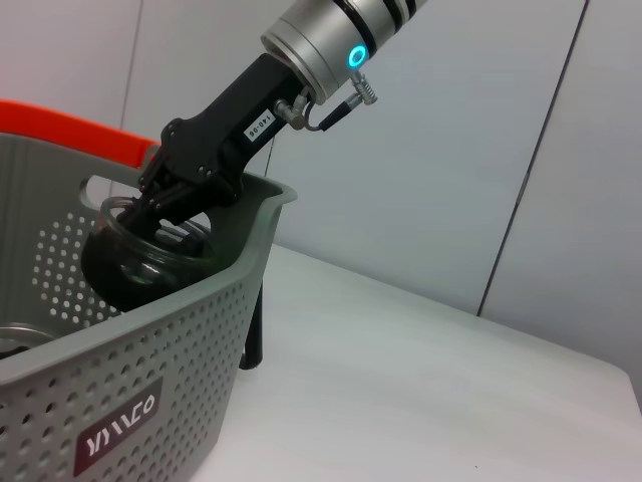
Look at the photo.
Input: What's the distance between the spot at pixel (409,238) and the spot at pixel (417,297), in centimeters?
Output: 9.3 cm
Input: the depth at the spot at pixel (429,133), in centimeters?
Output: 90.3 cm
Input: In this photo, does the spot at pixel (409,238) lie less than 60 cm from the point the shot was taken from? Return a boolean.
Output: false
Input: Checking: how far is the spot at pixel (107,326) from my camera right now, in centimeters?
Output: 23.4 cm
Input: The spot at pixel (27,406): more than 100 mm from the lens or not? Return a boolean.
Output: true
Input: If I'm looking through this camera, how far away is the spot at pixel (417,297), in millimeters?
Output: 911 mm
